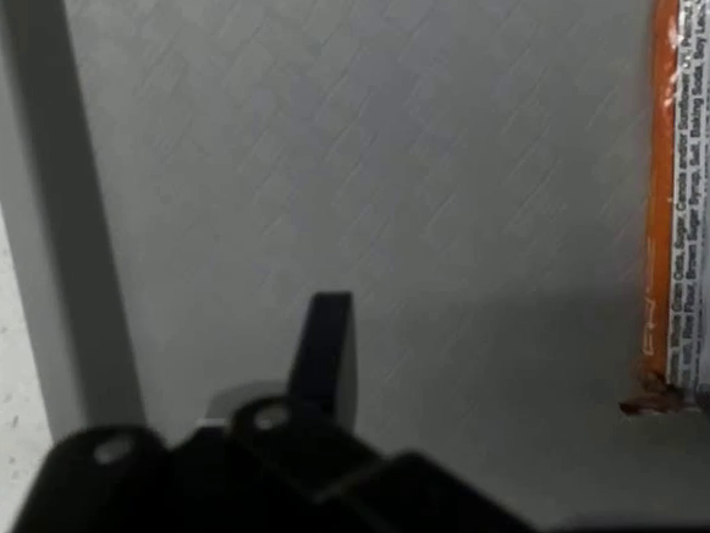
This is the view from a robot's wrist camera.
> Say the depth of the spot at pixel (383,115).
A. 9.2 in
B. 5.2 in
A
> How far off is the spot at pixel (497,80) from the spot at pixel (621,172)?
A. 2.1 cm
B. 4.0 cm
B
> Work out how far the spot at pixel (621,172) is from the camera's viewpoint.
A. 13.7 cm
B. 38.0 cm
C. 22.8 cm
C
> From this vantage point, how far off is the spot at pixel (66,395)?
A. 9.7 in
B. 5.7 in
A
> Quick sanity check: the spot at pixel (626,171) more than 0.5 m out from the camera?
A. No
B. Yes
A
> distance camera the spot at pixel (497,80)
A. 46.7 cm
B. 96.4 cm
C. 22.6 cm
C
